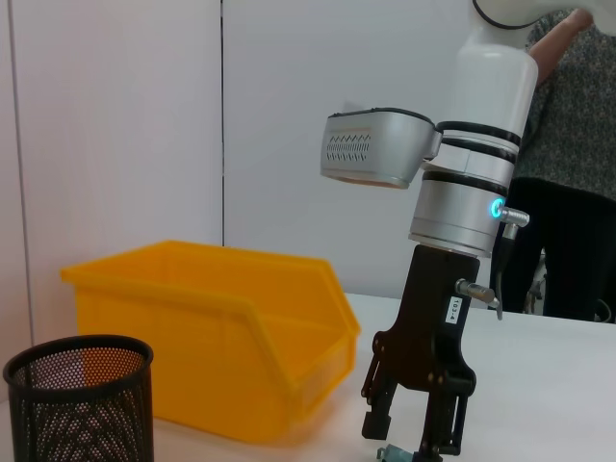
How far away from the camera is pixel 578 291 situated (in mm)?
1225

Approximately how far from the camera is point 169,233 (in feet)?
2.507

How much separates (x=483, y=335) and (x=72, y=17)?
559 millimetres

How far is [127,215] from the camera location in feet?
2.210

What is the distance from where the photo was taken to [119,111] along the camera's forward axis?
0.649m

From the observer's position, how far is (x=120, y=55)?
2.116 feet

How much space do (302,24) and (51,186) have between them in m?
0.440

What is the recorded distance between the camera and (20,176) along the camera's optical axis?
20.63 inches

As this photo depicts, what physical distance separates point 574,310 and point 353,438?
93.3 centimetres

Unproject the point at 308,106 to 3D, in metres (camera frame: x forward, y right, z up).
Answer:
(0.849, 0.010, 0.184)

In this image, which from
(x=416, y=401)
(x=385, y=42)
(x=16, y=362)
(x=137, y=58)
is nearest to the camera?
(x=16, y=362)

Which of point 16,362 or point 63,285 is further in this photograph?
point 63,285

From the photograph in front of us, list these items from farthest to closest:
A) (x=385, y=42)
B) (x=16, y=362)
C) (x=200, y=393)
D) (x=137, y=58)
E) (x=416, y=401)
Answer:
(x=385, y=42) > (x=137, y=58) > (x=416, y=401) > (x=200, y=393) > (x=16, y=362)

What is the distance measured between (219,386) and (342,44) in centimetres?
54.8

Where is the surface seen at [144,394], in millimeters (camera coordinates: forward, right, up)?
(352, -93, -96)

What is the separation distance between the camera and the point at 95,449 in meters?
0.331

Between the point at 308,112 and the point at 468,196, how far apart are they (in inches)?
20.50

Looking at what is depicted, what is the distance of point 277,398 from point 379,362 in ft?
0.255

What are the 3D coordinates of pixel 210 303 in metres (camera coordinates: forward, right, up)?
(0.431, -0.067, -0.052)

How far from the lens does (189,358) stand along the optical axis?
1.495ft

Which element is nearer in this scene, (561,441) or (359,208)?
(561,441)

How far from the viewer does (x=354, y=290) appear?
0.881 metres

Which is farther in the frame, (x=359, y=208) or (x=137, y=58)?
(x=359, y=208)
